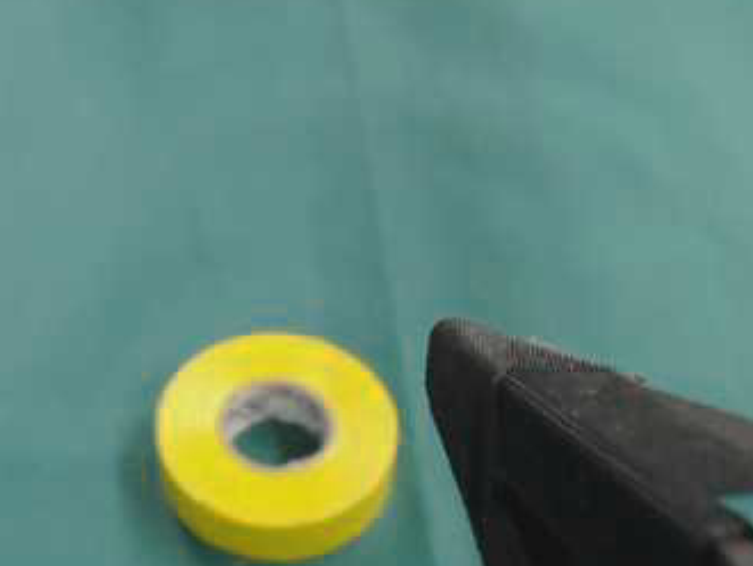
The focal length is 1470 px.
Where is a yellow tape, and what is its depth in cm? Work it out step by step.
Position in the image: (297, 510)
Endpoints: (158, 447), (395, 447)
Apparent size = 395 - 158 = 237 px
True size ≈ 7.2 cm
Depth = focal length · true size / apparent size = 1470 · 7.2 / 237 = 44.7 cm
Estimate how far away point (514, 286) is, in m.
0.52
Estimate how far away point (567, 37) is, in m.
0.60
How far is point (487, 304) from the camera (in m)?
0.51
